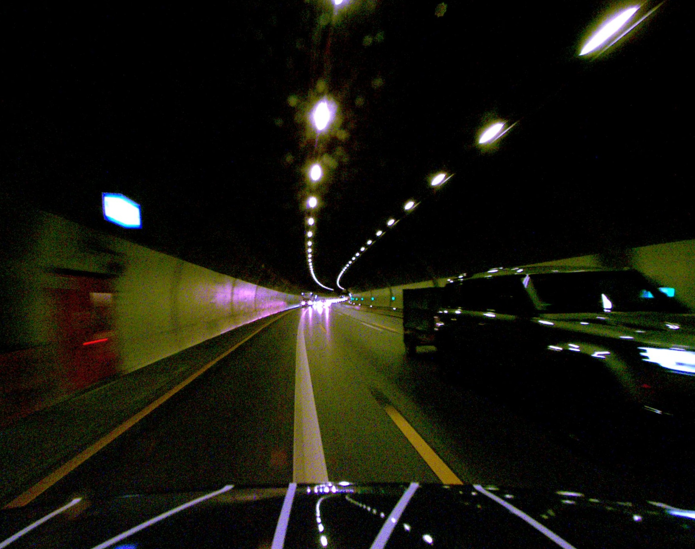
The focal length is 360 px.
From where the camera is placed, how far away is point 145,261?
8.56 m

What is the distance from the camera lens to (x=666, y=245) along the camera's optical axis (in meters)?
14.1

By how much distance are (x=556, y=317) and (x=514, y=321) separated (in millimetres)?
915

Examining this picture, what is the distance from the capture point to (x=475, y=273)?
27.5 m

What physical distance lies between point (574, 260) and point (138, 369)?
18.6 meters

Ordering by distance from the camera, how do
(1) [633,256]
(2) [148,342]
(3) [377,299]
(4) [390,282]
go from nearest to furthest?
(2) [148,342]
(1) [633,256]
(4) [390,282]
(3) [377,299]

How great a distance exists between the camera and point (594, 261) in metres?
17.2

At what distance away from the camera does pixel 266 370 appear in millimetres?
8328

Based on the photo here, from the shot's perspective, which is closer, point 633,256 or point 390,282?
point 633,256

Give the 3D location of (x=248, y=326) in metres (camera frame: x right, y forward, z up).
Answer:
(-6.55, 22.25, -3.34)

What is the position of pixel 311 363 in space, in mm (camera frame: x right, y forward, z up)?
(-1045, 9605, -2425)

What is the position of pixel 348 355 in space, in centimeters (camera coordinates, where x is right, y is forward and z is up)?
(-6, 1094, -249)

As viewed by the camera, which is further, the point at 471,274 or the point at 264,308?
the point at 264,308

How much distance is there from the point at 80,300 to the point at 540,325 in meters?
7.88

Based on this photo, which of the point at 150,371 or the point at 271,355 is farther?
the point at 271,355

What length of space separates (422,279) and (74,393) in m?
35.7

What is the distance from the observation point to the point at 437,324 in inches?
273

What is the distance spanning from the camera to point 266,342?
13772mm

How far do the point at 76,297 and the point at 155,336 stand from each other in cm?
357

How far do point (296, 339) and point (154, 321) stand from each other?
7166 mm

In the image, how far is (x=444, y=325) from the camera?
673cm

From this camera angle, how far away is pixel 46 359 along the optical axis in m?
4.97

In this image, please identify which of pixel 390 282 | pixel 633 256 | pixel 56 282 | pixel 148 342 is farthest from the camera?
pixel 390 282
